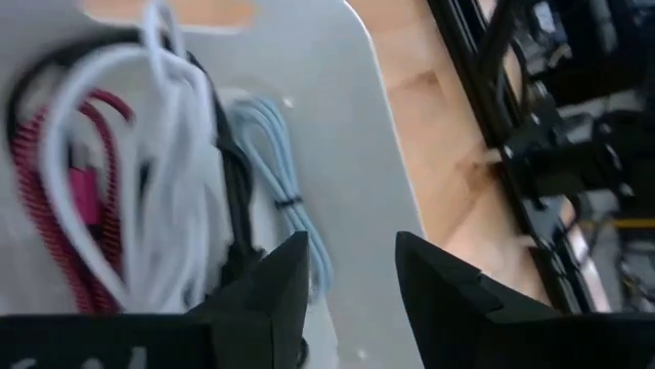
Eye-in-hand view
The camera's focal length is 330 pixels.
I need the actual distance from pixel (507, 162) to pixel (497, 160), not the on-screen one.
1.1 centimetres
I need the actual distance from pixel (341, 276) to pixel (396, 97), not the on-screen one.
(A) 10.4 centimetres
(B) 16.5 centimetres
(B)
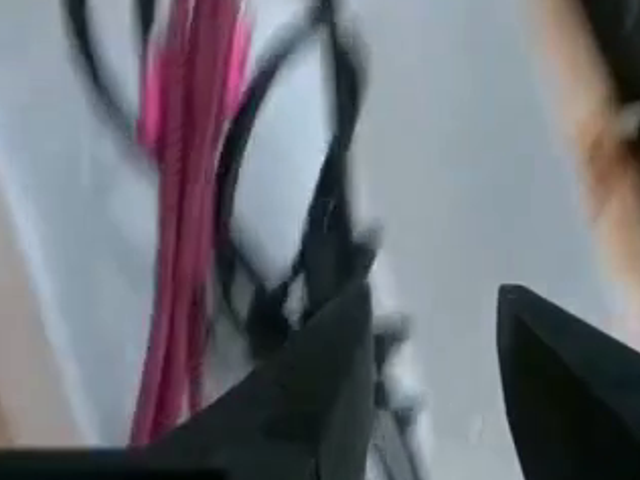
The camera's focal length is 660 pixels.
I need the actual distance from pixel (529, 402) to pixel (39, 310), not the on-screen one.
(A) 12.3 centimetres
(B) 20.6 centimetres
(A)
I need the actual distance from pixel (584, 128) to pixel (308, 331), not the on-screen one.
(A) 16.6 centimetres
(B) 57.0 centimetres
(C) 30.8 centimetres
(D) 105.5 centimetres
(C)
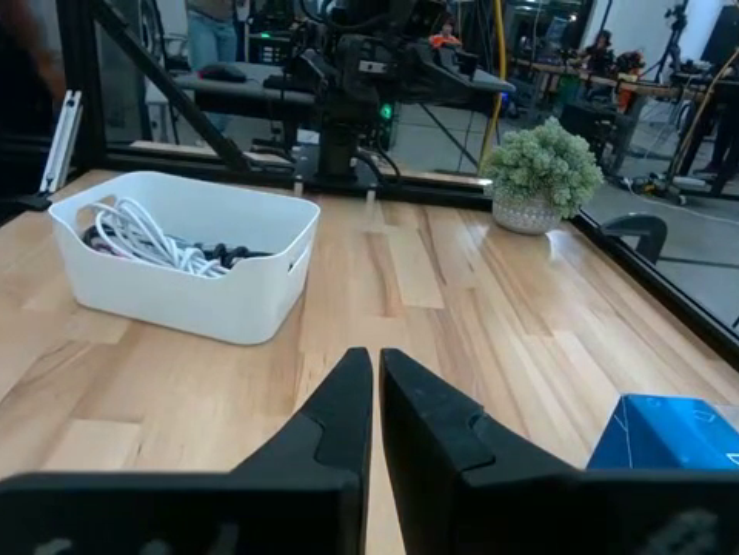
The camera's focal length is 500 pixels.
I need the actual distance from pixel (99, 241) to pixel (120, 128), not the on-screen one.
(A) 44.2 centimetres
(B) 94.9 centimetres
(A)
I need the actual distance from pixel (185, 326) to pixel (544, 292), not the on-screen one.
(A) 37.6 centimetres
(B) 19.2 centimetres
(A)
